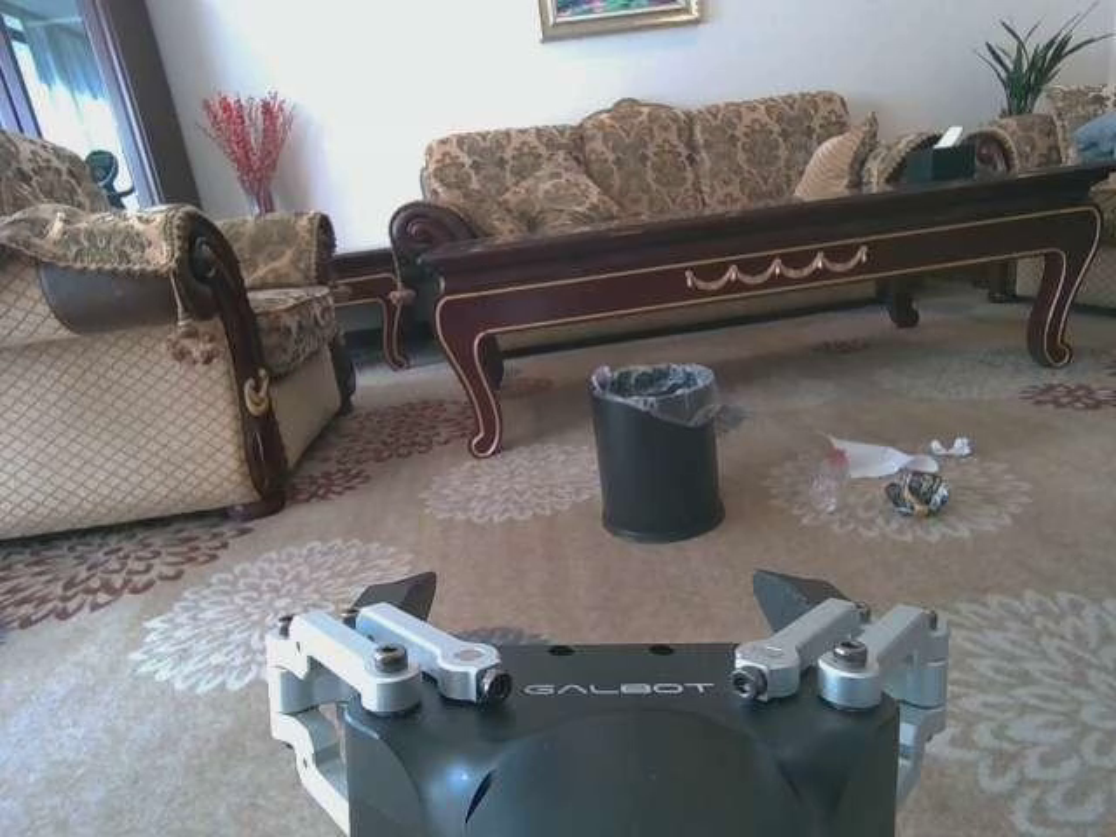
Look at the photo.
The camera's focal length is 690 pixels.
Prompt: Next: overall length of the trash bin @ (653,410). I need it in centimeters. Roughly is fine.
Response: 33

